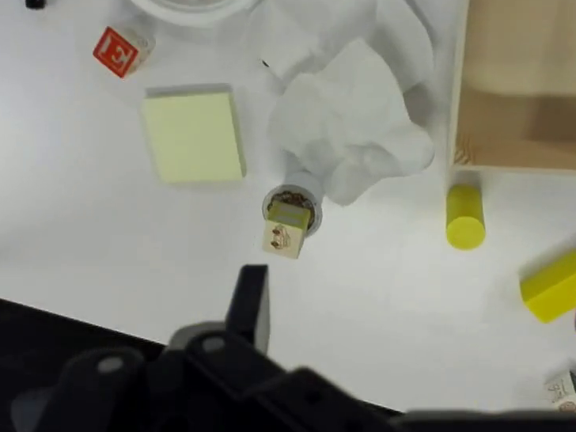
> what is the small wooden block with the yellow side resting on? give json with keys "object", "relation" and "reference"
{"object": "wooden block with a yellow side", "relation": "on", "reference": "small round container"}
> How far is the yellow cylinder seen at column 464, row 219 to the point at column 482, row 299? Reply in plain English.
They're about 13 cm apart.
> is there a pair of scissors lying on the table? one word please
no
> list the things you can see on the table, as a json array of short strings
["red and white letter block", "pale yellow sticky note pad", "crumpled white tissue", "small round container", "wooden block with a yellow side", "yellow cylinder", "yellow block", "wooden tray", "white round dish", "partly visible block with dark markings"]
